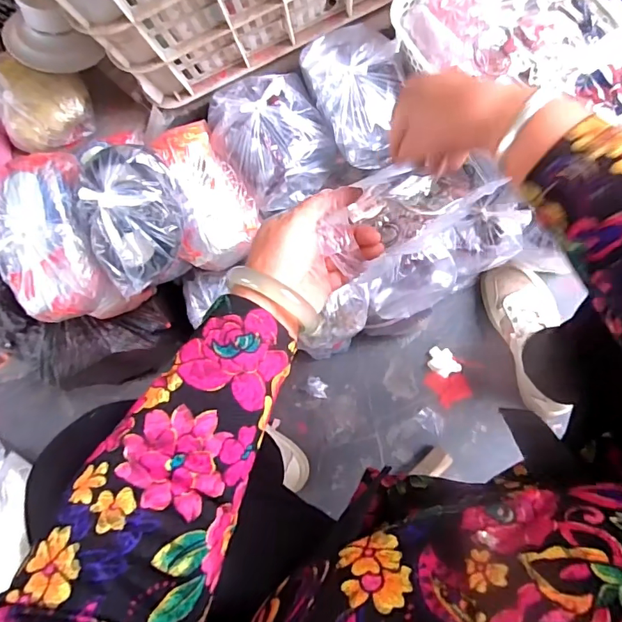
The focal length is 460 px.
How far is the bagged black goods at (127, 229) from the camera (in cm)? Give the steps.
Endpoints: (100, 144), (155, 286)
Real size ≈ 17.6 cm
Size in pixels = sqrt((155 - 100)^2 + (286 - 144)^2) = 152 px
Depth = focal length * real size / size in pixels = 460 * 17.6 / 152 = 53.3 cm
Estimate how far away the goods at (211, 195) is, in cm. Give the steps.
Endpoints: (187, 124), (229, 268)
Real size ≈ 18.9 cm
Size in pixels = sqrt((229 - 187)^2 + (268 - 124)^2) = 150 px
Depth = focal length * real size / size in pixels = 460 * 18.9 / 150 = 58.0 cm
